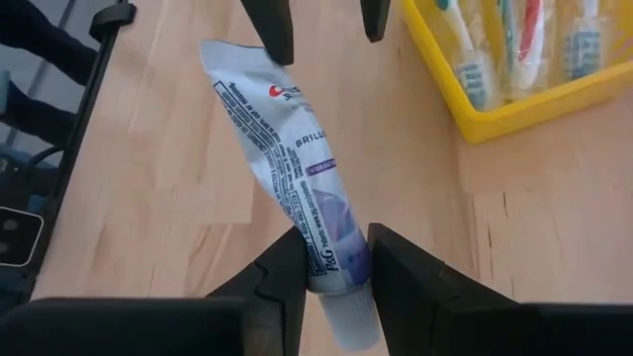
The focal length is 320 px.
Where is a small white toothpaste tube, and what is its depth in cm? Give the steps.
Position in the image: (271, 114)
Endpoints: (276, 199), (337, 171)
Size in the image = sqrt((337 - 276)**2 + (199 - 171)**2) = 67 px
True size ~ 2.0 cm
Depth = focal length * true size / size in the image = 320 * 2.0 / 67 = 9.6 cm
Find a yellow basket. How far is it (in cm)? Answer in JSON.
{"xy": [581, 93], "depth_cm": 15.4}
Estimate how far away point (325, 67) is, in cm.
25.4
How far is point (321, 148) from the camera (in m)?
0.095
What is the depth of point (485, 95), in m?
0.181
